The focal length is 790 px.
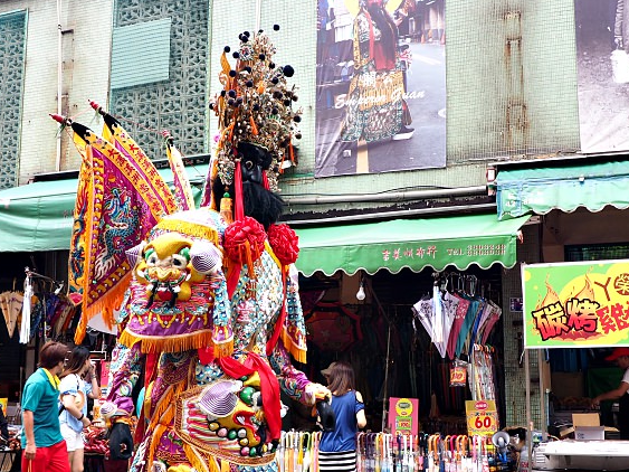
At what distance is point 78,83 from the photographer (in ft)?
38.7

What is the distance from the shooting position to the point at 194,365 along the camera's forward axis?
4.00 m

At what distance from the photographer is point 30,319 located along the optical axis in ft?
35.3

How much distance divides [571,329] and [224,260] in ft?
13.2

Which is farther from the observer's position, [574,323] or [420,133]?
[420,133]

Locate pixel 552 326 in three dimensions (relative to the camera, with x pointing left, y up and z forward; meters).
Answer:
(-2.14, -0.81, 6.98)

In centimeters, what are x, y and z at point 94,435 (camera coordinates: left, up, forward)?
(248, -225, 894)

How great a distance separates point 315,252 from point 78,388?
280 cm

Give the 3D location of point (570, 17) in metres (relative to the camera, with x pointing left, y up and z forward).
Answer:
(-3.02, 2.57, 9.22)

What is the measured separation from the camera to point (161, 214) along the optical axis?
4541mm

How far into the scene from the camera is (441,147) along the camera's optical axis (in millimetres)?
9529

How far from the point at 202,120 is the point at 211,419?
748 centimetres

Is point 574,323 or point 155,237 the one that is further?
point 574,323

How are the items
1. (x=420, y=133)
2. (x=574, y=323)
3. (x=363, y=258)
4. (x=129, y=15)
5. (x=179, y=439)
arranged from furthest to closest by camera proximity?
1. (x=129, y=15)
2. (x=420, y=133)
3. (x=363, y=258)
4. (x=574, y=323)
5. (x=179, y=439)

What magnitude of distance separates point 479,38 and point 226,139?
602 centimetres

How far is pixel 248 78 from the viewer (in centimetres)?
444

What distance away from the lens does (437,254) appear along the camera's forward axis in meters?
7.78

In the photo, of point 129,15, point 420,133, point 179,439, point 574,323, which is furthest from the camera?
point 129,15

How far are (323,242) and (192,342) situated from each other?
192 inches

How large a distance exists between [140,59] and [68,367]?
4911 mm

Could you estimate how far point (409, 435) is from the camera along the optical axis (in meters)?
7.93

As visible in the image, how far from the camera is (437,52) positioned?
9714mm

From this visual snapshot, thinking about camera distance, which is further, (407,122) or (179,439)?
(407,122)
